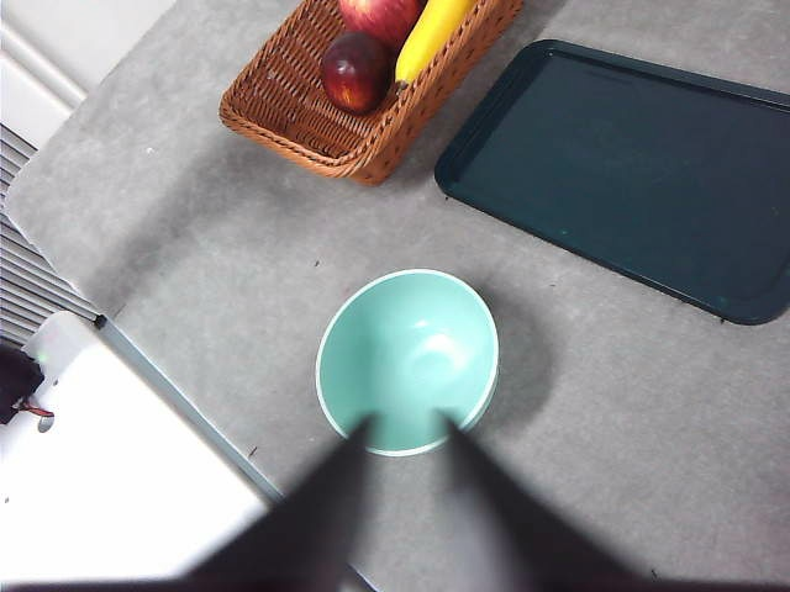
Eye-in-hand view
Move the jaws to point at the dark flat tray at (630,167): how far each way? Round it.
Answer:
right by 6 inches, up by 0 inches
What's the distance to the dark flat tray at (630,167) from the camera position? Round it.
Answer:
16 inches
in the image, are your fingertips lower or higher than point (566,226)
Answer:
lower
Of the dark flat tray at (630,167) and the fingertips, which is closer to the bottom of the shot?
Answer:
the fingertips
